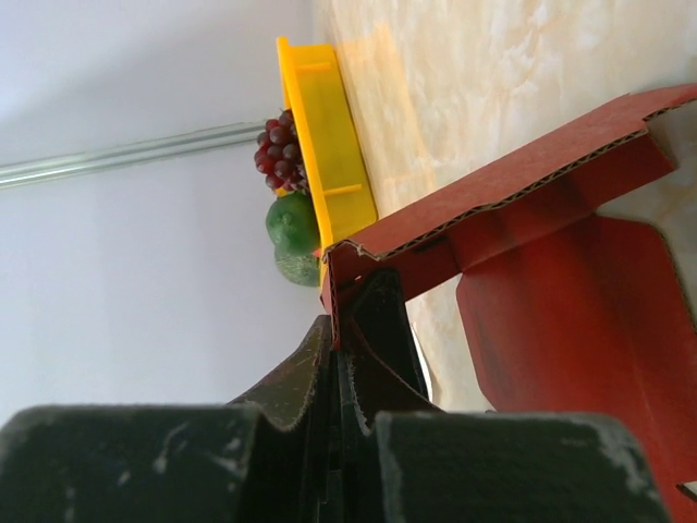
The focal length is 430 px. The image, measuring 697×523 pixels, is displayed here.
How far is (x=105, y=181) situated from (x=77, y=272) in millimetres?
180

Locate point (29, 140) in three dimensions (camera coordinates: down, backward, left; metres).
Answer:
(-0.212, -0.713, 0.539)

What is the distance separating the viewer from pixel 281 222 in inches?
16.90

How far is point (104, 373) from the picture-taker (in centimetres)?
74.2

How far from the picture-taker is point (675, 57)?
0.094 metres

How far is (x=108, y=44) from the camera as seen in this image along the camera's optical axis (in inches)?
21.93

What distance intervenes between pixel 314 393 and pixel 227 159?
2.694 ft

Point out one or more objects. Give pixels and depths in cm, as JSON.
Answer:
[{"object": "red corrugated box", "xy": [566, 283], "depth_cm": 13.9}]

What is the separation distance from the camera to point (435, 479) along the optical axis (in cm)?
3.0

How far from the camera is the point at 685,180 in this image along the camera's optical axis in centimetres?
9.7

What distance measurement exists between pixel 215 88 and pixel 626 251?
718 mm

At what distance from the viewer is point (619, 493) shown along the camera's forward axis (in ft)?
0.098

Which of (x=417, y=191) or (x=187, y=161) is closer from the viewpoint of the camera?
(x=417, y=191)

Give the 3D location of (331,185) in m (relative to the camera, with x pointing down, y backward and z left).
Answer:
(-0.081, -0.434, 0.017)

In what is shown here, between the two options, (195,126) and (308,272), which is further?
(195,126)

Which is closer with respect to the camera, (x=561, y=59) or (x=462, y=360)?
(x=561, y=59)

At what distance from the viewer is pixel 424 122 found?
255 mm
